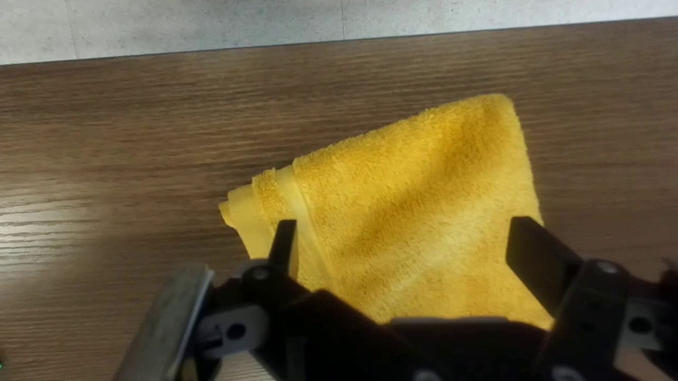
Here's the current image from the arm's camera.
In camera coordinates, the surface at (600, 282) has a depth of 100 mm.
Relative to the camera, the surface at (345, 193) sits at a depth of 231 mm.
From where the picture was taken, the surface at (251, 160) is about 238 mm away.
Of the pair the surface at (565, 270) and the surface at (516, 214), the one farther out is the surface at (516, 214).
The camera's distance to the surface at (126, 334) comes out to 255 mm.
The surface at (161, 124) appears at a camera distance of 231 mm.
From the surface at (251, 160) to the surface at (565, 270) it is 177 mm.
